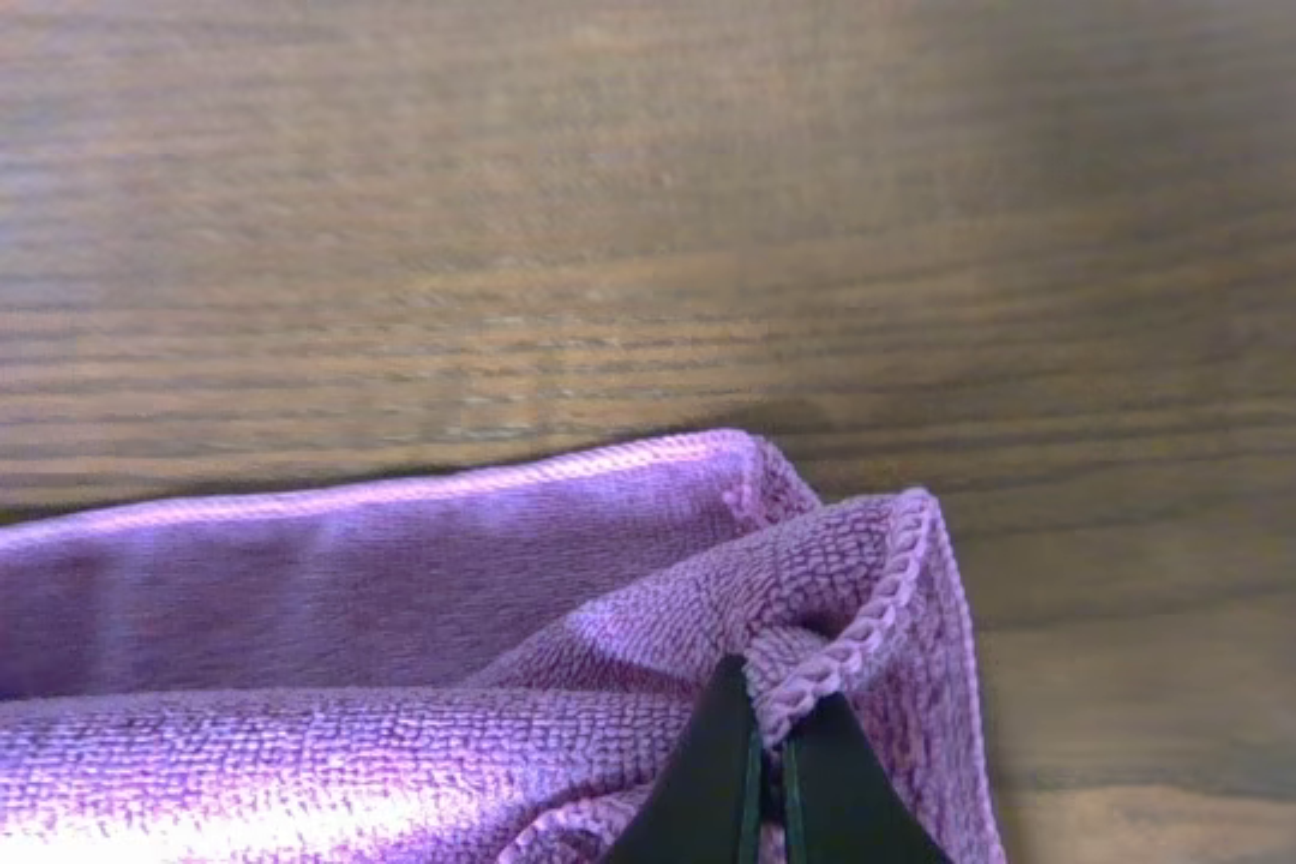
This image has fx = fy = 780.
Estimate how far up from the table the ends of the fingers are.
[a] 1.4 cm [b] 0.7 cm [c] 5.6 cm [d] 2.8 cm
[c] 5.6 cm
